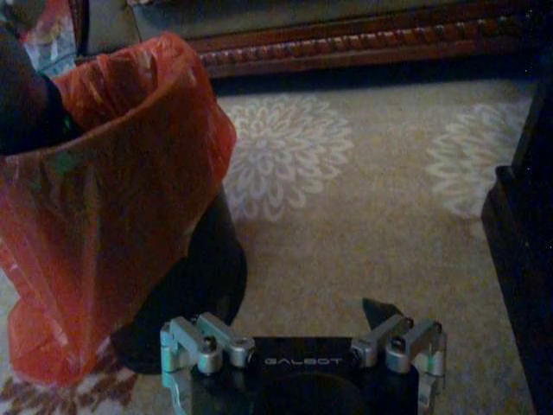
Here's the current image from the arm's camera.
Compute the depth of the floral carpet seen at (364,198) in camera coordinates. Answer in centimetres. A rough figure will do. Answer in JSON.
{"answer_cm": 53}
Compute the depth of the small round black trash bin seen at (194,281) in camera coordinates. Answer in centimetres. A rough figure will do. Answer in JSON.
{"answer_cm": 36}
Compute the depth of the spot at (162,200) in camera coordinates. Answer in centimetres. A rough figure will do. Answer in JSON.
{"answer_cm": 29}
Compute the depth of the spot at (117,322) in camera coordinates. Answer in centimetres. A rough figure will do. Answer in JSON.
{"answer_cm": 32}
Compute the depth of the spot at (104,314) in camera coordinates. Answer in centimetres. A rough figure will do. Answer in JSON.
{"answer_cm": 30}
Compute the depth of the spot at (227,257) in camera coordinates. Answer in centimetres. A rough figure will do. Answer in JSON.
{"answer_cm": 42}
